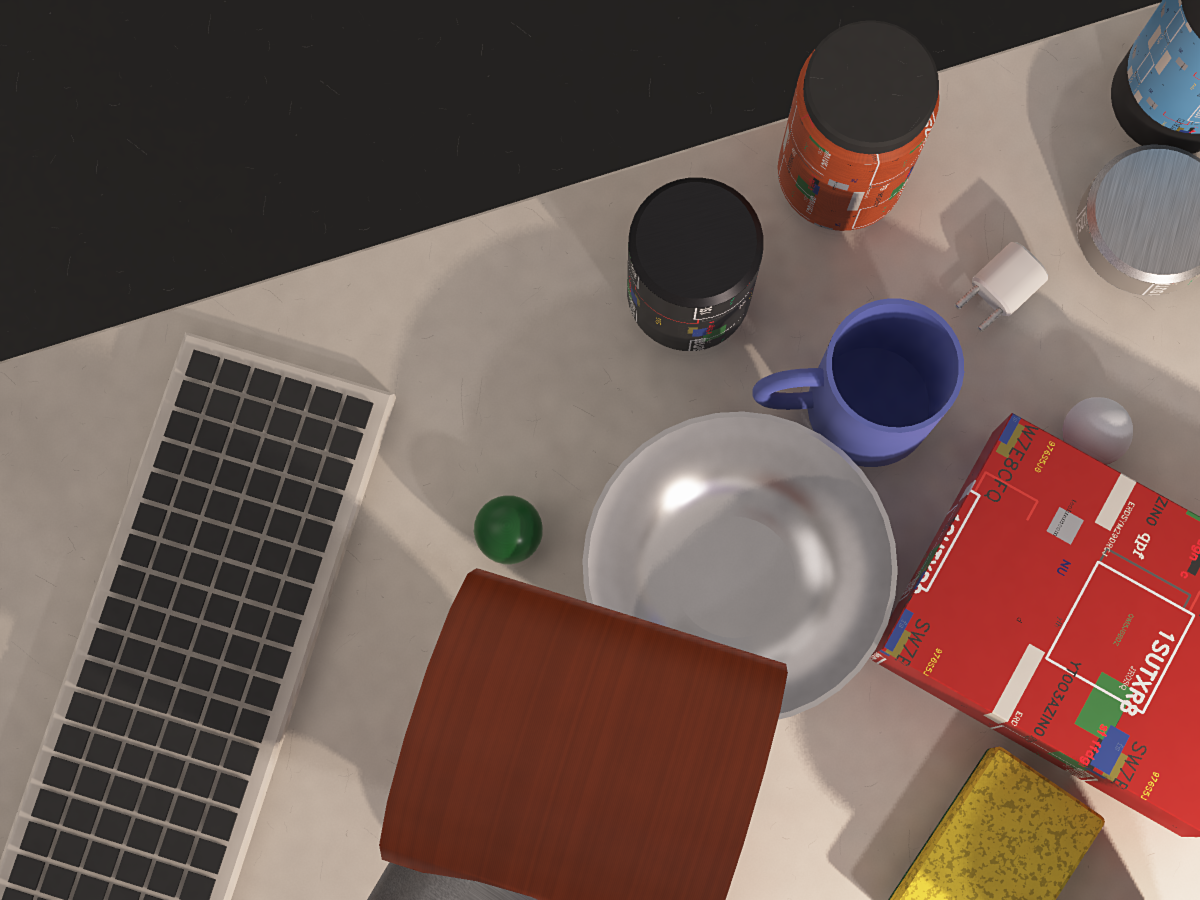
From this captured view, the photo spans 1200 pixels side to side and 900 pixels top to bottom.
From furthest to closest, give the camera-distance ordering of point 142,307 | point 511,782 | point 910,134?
point 142,307
point 910,134
point 511,782

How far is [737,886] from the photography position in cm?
111.9

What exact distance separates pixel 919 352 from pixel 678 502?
0.16m

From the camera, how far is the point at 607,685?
57.2cm

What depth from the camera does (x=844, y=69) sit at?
3.446ft

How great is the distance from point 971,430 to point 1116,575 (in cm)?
12.9

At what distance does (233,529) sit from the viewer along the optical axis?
1144mm

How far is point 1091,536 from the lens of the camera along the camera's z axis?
1.09m

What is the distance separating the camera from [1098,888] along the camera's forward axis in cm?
111.7

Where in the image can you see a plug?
(1006, 282)

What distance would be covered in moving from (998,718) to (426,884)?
55.4 centimetres

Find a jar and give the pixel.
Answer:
(857, 124)

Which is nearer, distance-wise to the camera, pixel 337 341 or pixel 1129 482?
pixel 1129 482

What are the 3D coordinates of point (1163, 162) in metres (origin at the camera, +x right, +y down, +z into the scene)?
(0.331, -0.169, 1.159)

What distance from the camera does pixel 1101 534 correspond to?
1.09m

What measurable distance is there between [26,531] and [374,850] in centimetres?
27.8

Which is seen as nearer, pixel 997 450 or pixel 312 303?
pixel 997 450

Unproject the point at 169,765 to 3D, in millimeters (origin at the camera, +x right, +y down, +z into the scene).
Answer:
(-244, 179, 1116)

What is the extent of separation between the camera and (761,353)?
1.18 metres
